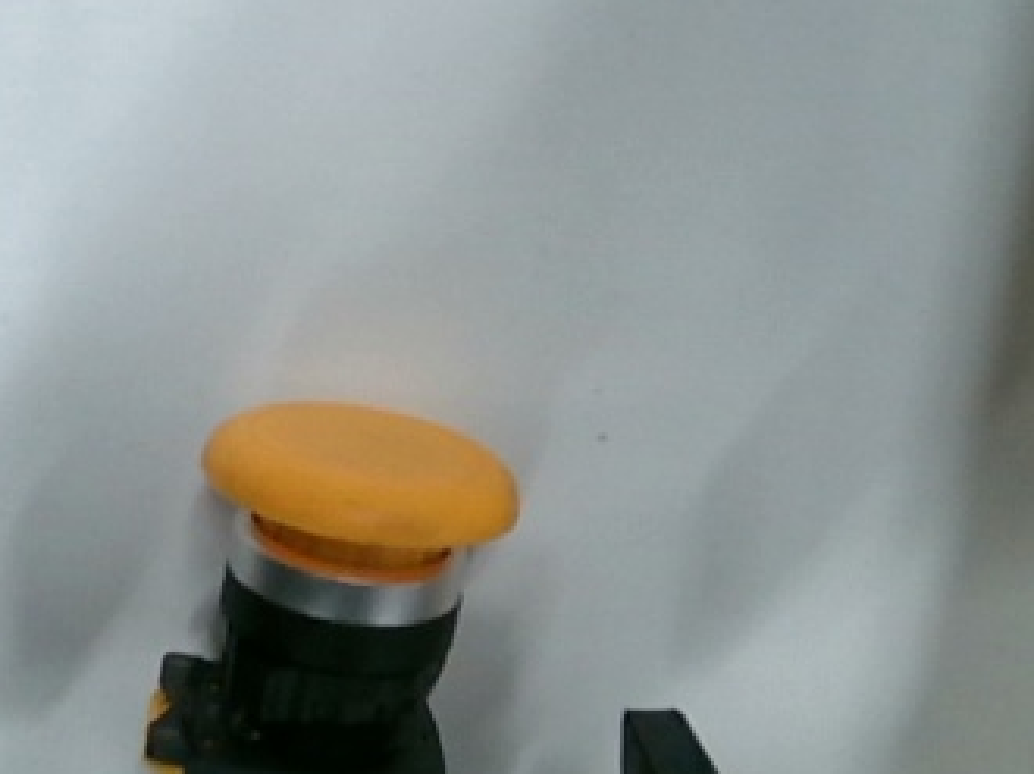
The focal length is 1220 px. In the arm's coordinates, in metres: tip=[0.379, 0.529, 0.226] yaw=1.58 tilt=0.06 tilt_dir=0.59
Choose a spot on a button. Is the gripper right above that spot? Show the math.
Button: at (330, 634)
Where the gripper would land: (272, 604)
Error right in the picture ≈ 0.010 m
Error up in the picture ≈ -0.005 m
Picture right, in the arm's axes = (cos(yaw), sin(yaw)) = (cos(1.58), sin(1.58)) = (-0.009, 1.000)
Picture up, in the arm's axes = (-sin(yaw), cos(yaw)) = (-1.000, -0.009)
Move = error right × picture right + error up × picture up = 0.010 × (-0.009, 1.000) + (-0.005) × (-1.000, -0.009) = (0.005, 0.010) m
Target = tip + move = (0.379, 0.529) + (0.005, 0.010) = (0.384, 0.539) m
Distance to move = √(0.005² + 0.010²) = 0.011 m
Lined up (within 0.02 m)? 0.011 < 0.02, so yes
